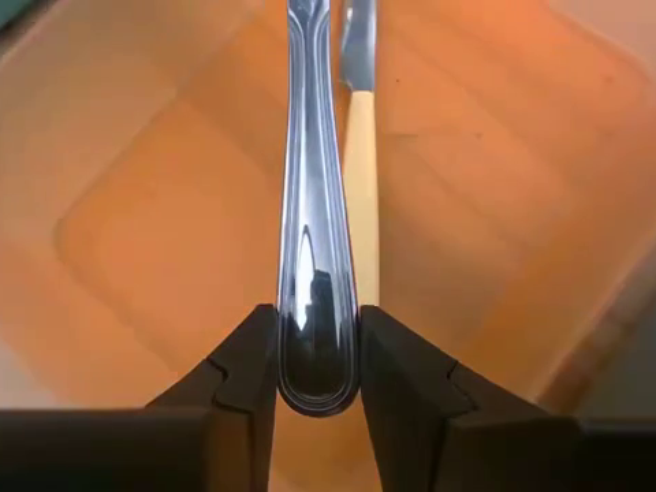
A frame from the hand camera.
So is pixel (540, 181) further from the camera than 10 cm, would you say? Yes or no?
Yes.
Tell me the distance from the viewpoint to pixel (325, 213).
Pixel (325, 213) sits about 9.8 cm away.
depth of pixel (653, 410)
About 17.5 cm.
